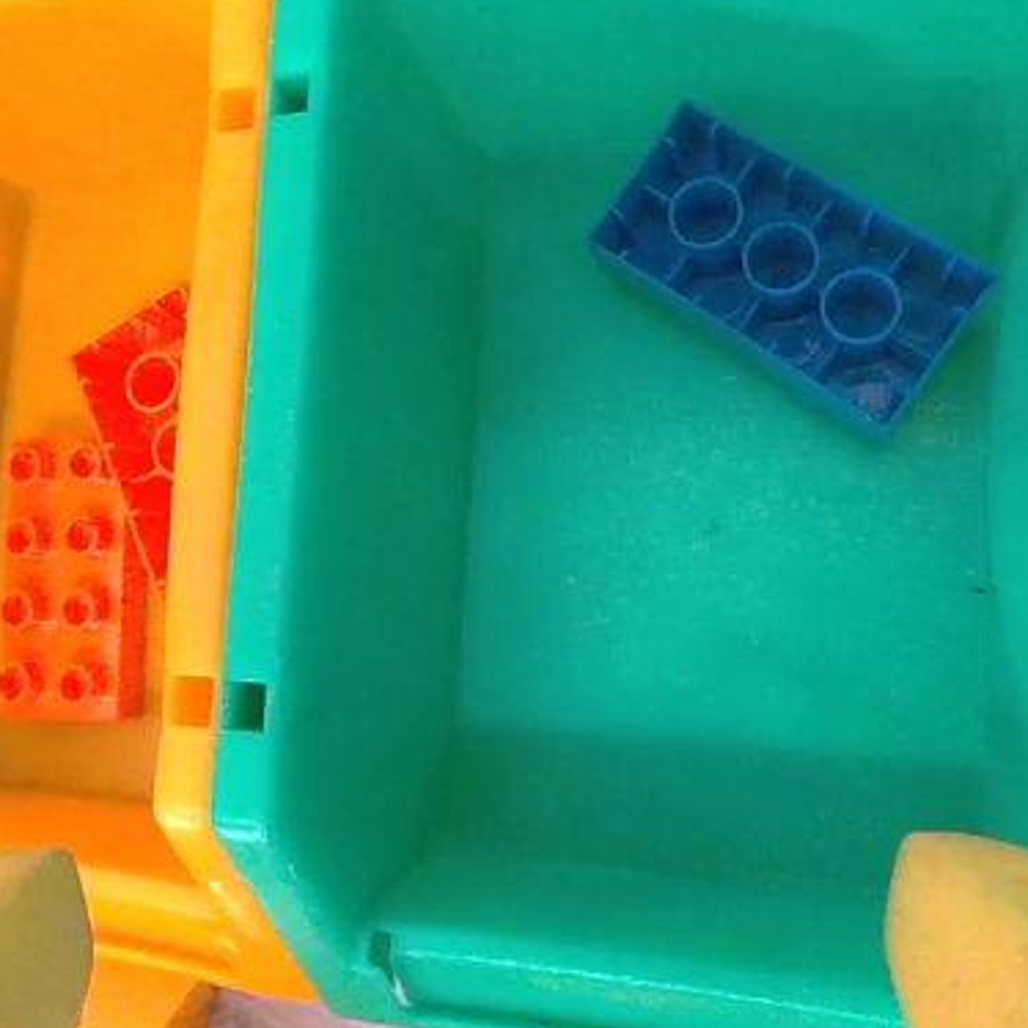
Considering only horizontal position, should the blue brick @ (x=847, y=300) be moved right or left to be centred in the frame?
A) left
B) right
Answer: A
Is the width of the blue brick @ (x=847, y=300) small enough for fingers that open to 20 mm?
A) Yes
B) No
Answer: B
